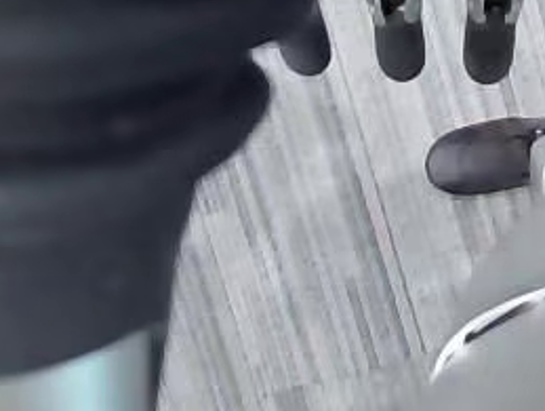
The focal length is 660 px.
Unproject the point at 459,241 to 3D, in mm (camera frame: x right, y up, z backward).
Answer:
(180, -36, -626)

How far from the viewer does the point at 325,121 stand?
0.64m

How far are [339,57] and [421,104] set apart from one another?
8.9 centimetres

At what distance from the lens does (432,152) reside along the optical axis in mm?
607

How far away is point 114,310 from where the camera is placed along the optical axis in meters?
0.09

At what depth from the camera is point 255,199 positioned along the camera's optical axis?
0.68 m

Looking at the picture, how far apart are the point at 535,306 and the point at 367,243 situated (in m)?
0.45

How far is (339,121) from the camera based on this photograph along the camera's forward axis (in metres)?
0.63

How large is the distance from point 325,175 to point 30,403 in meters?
0.57

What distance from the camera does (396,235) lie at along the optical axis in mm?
645

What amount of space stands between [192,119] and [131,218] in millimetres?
14

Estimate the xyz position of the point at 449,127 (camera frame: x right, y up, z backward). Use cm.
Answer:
(16.4, 7.2, -60.3)

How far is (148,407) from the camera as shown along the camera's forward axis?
0.10 meters

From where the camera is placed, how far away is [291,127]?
649 mm

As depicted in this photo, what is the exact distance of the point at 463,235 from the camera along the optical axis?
0.62 meters

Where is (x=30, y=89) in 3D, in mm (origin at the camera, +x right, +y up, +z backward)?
(-23, 11, -69)

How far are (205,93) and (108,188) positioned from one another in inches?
0.61

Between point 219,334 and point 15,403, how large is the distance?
25.88 inches
